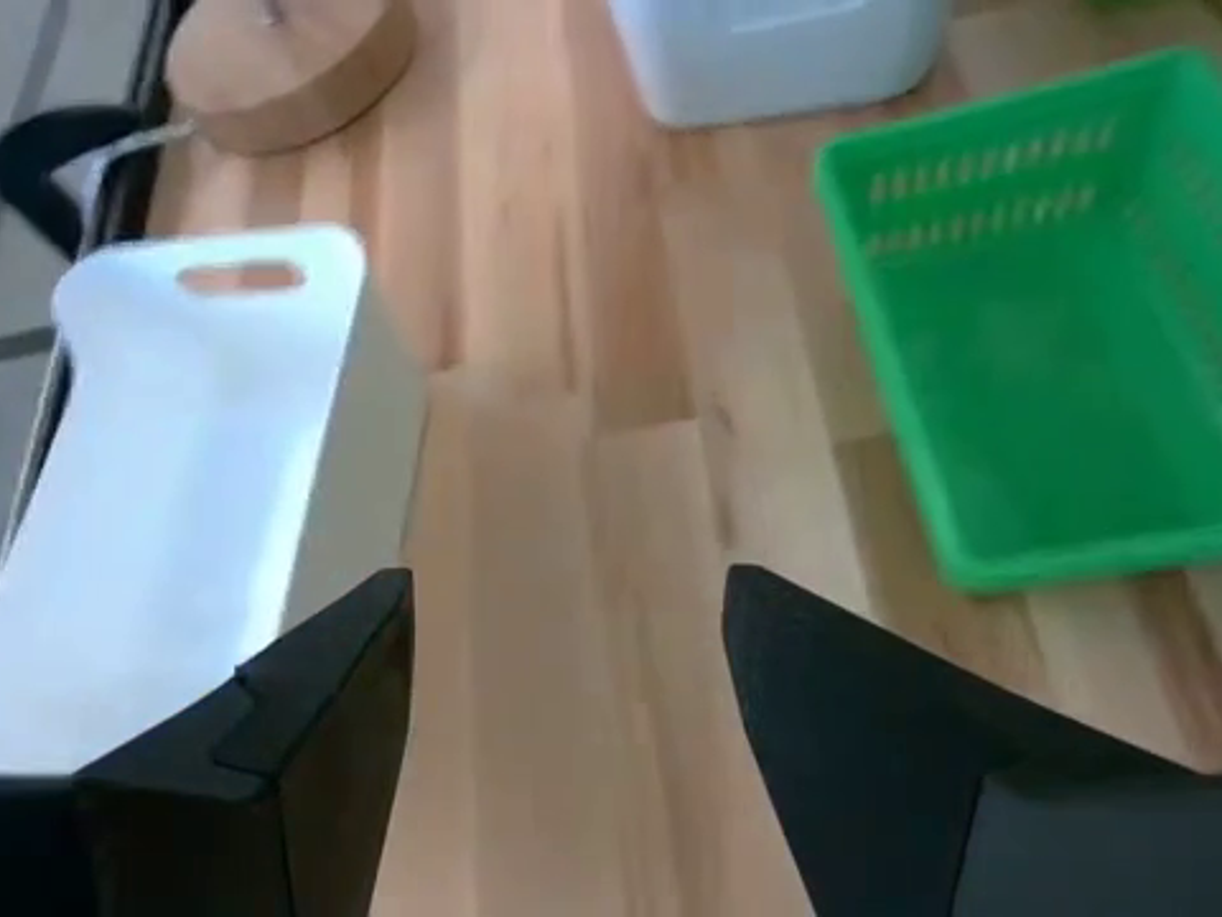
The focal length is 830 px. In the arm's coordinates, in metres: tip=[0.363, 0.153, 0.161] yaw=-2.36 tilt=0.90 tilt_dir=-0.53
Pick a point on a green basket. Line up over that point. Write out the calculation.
Green basket: pixel (1073, 217)
Going straight down, the gripper lands at: (710, 789)
Error right in the picture ≈ 0.151 m
Error up in the picture ≈ 0.184 m
Picture right, in the arm's axes = (cos(yaw), sin(yaw)) = (cos(-2.36), sin(-2.36)) = (-0.710, -0.704)
Picture up, in the arm's axes = (-sin(yaw), cos(yaw)) = (0.704, -0.710)
Move = error right × picture right + error up × picture up = 0.151 × (-0.710, -0.704) + 0.184 × (0.704, -0.710) = (0.022, -0.237) m
New position = tip + move = (0.363, 0.153) + (0.022, -0.237) = (0.385, -0.084) m
Length of the move = √(0.022² + (-0.237)²) = 0.238 m
Already lined up (within 0.02 m)? 0.238 ≥ 0.02, so no
